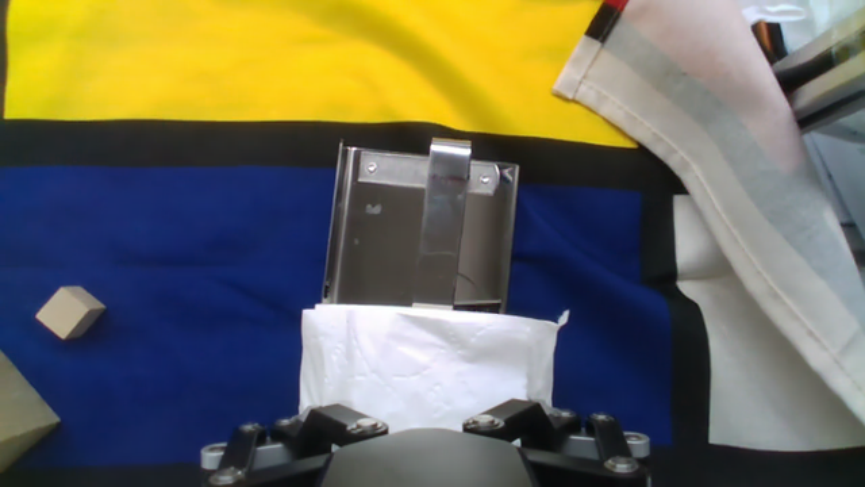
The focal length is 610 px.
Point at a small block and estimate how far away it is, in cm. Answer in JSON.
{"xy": [70, 311], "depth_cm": 31.0}
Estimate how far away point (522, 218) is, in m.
0.350
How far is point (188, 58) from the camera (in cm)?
34.7
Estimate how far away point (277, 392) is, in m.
0.331
